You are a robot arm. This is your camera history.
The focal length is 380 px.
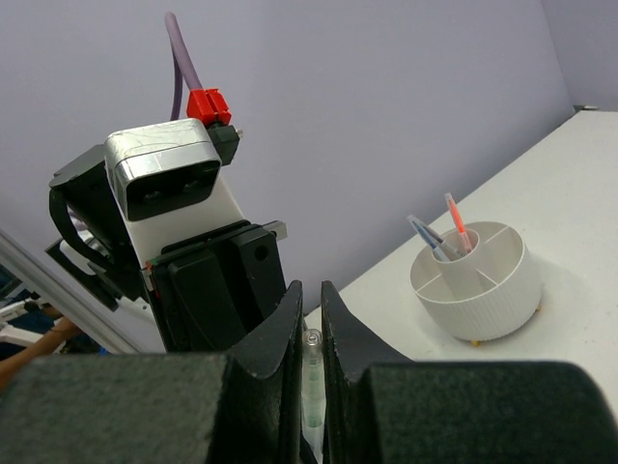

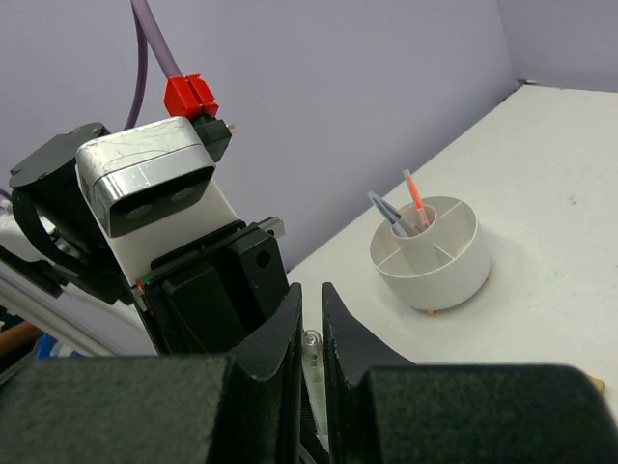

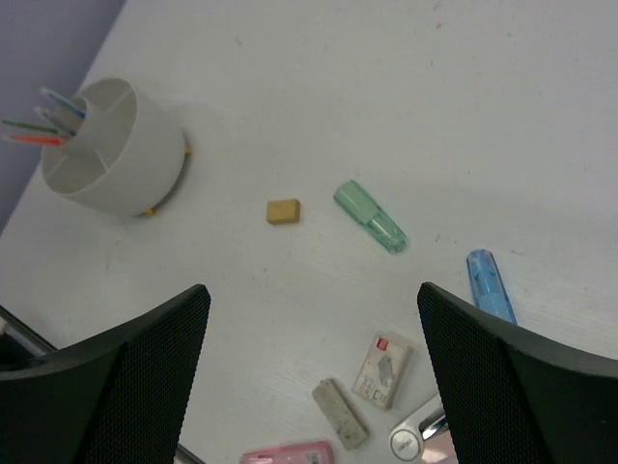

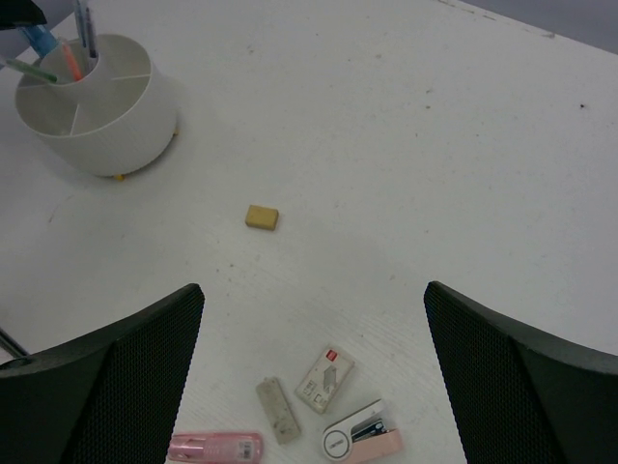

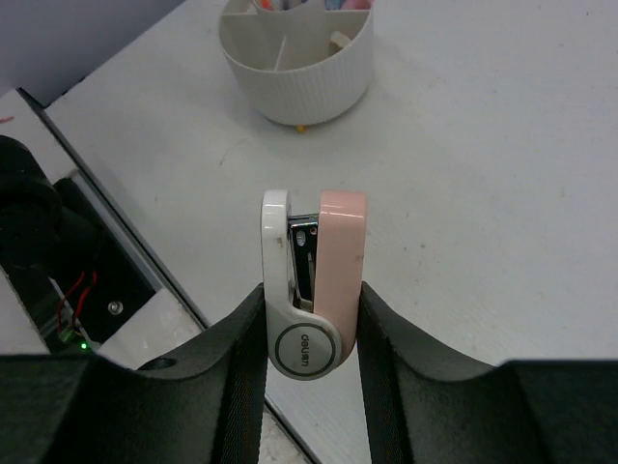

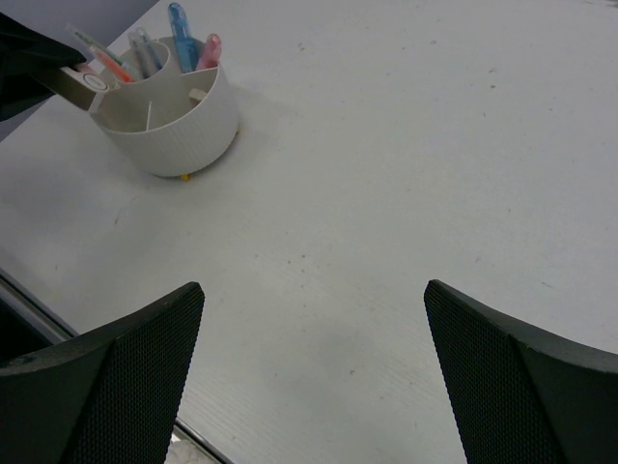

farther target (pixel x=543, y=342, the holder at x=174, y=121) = the holder at x=174, y=121
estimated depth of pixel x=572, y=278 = 34 cm
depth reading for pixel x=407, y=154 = 43 cm
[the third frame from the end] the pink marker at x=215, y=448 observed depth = 33 cm
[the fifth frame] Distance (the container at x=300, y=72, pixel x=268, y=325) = 26 cm
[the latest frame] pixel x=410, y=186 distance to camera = 41 cm
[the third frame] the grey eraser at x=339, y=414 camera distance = 31 cm
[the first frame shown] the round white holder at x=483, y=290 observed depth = 46 cm
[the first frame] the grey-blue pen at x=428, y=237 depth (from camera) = 49 cm
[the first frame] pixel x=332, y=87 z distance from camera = 68 cm
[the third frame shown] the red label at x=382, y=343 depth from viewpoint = 31 cm
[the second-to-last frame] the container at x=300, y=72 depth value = 33 cm
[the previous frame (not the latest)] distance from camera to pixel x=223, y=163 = 42 cm
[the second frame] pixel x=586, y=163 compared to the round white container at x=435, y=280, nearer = the round white container at x=435, y=280
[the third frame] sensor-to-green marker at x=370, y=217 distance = 35 cm
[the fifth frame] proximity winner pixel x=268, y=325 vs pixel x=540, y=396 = pixel x=540, y=396
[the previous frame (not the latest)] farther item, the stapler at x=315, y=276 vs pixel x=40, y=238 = pixel x=40, y=238
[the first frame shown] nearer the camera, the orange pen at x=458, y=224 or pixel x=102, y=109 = the orange pen at x=458, y=224
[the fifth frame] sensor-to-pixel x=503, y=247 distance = 33 cm
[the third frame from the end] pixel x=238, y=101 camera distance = 50 cm
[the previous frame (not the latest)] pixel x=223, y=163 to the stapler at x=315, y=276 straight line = 32 cm
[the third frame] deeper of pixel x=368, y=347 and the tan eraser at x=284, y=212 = the tan eraser at x=284, y=212
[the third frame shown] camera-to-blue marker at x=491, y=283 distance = 29 cm
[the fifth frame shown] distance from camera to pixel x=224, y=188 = 40 cm
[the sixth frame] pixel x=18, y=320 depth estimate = 39 cm
